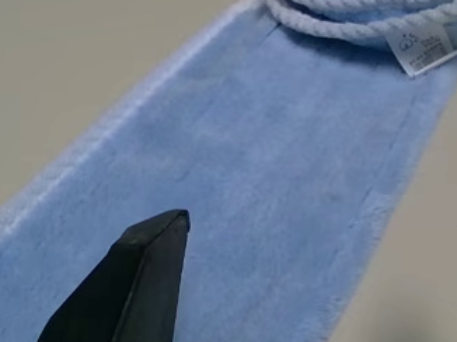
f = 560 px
What's the small white label's width?
[A] 4.5 centimeters [B] 9.7 centimeters [C] 1.0 centimeters [D] 2.1 centimeters
D
distance from camera to the towel?
[A] 20.3 centimeters [B] 44.4 centimeters [C] 96.9 centimeters
A
